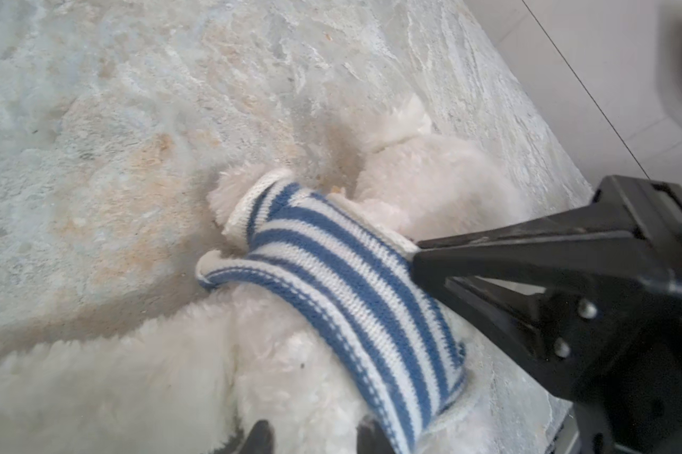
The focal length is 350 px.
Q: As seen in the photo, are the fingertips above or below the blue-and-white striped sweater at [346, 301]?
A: below
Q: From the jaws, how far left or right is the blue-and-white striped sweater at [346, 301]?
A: right: 1.5 cm
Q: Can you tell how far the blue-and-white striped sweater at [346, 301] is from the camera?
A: ~14.9 cm
